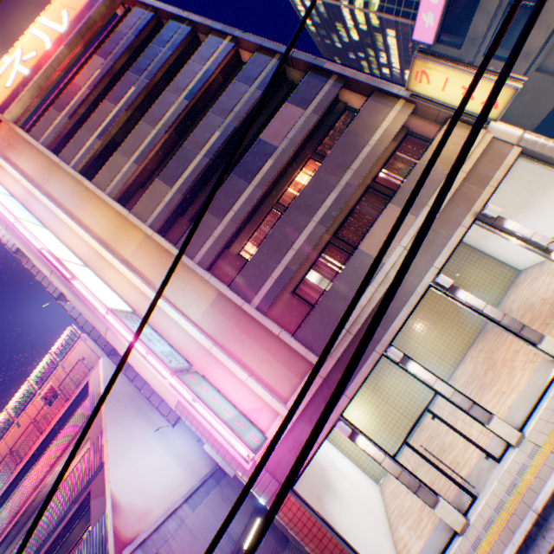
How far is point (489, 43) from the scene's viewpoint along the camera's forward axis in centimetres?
1642

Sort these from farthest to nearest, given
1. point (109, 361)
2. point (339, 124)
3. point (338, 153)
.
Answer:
point (109, 361) > point (339, 124) > point (338, 153)

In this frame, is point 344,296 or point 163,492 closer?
point 344,296

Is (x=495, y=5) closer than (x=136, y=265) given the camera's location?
No

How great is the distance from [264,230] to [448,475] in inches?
429

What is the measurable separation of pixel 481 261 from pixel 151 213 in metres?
17.9

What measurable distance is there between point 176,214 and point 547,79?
2236cm

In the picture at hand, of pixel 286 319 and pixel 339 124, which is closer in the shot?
pixel 286 319

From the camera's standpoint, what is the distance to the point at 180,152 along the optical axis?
12922mm

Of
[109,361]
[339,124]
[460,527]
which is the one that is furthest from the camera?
[109,361]

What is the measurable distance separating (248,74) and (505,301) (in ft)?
56.6

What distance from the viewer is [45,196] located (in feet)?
46.6

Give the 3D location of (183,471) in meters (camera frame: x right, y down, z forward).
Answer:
(-4.53, 9.47, 13.49)

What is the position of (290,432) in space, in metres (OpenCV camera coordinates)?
(0.45, 5.18, 9.23)

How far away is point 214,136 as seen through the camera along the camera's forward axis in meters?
12.7

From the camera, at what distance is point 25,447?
1828 cm

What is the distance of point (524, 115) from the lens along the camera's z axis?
18406mm

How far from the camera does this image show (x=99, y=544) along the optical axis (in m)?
9.43

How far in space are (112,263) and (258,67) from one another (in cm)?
1142

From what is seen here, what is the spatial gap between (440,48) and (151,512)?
96.8 ft

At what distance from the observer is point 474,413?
8266 millimetres

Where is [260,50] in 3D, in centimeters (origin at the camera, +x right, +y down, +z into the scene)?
(-81, -1089, 1332)

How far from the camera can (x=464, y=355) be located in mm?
14977
